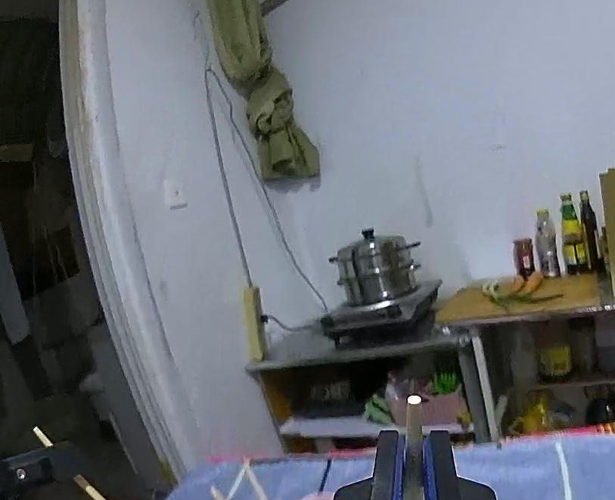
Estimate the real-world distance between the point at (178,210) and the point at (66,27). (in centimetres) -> 79.5 cm.
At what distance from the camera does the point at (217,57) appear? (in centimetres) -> 162.9 cm.
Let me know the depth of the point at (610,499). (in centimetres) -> 35.6 cm.
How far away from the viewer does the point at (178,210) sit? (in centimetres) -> 140.0 cm.
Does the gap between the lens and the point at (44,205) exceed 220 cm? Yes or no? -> Yes.
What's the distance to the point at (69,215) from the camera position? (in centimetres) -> 286.5 cm.
